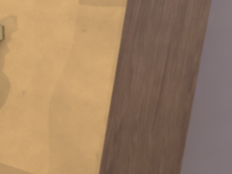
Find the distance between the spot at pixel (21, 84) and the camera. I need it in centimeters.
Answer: It's 13.4 cm away.
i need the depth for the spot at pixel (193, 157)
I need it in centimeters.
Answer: Around 81.1 cm.
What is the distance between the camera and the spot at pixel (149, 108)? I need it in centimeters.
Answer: The spot at pixel (149, 108) sits about 88.5 cm away.
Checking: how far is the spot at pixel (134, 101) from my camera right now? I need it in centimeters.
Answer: Around 88.0 cm.
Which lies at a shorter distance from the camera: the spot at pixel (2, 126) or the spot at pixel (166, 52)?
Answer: The closer one is the spot at pixel (2, 126).
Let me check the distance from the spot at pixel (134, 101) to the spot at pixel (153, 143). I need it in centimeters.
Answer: Somewhere around 14.9 cm.
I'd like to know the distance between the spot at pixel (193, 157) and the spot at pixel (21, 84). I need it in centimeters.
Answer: I get 75.5 cm.
